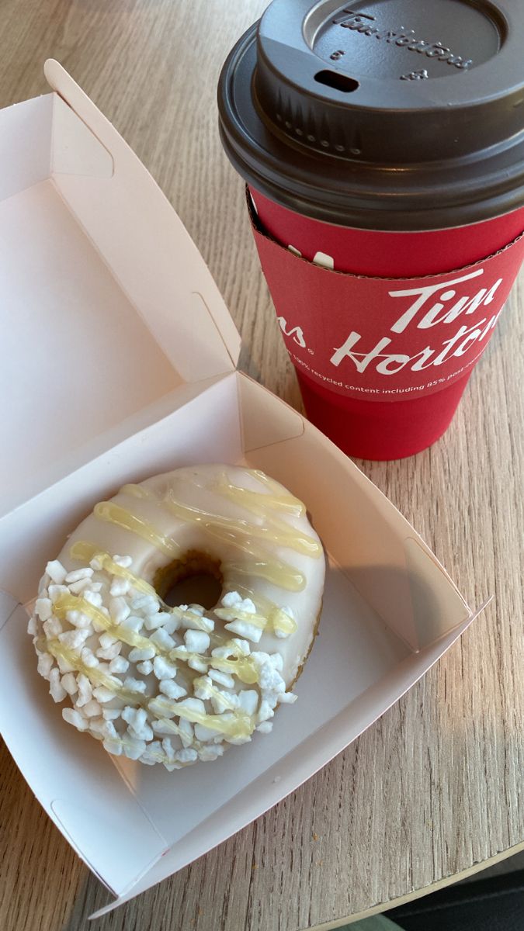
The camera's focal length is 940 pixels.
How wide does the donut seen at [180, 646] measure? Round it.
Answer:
About 9 cm across.
